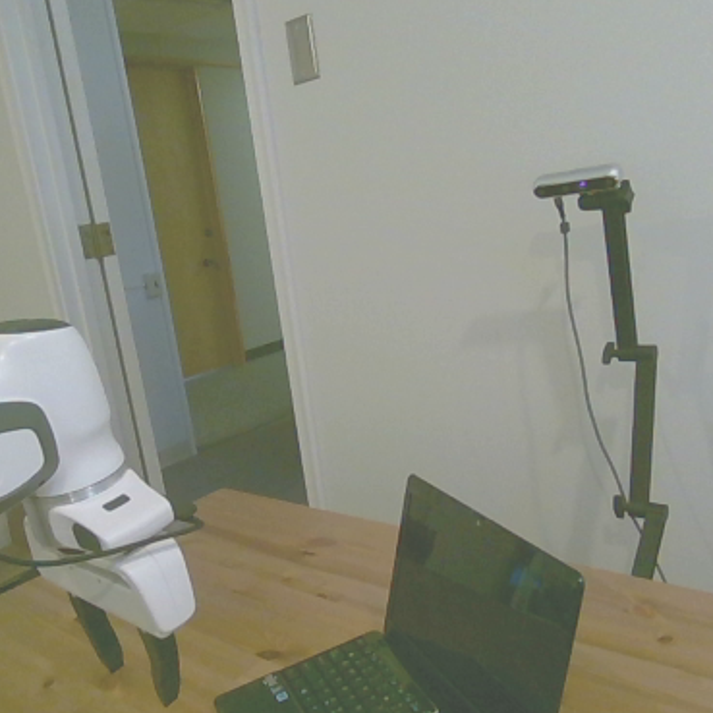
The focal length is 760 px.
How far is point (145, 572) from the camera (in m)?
0.585
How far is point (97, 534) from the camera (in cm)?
57.6
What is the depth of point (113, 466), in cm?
61.5
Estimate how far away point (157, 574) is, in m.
0.591
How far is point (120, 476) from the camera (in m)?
0.623
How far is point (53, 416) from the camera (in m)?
0.571
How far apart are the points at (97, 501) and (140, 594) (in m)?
0.080
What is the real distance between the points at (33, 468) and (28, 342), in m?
0.092
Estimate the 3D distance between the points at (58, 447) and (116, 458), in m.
0.062
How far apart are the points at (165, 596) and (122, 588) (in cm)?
4.3
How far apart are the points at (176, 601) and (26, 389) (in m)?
0.200
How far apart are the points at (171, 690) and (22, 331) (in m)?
0.337
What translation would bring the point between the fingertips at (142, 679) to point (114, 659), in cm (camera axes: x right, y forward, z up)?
-3.2, 2.4, 1.0
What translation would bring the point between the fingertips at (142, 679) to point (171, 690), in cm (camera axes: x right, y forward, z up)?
3.4, -3.4, 0.2
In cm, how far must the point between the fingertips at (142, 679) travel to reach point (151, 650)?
8.7
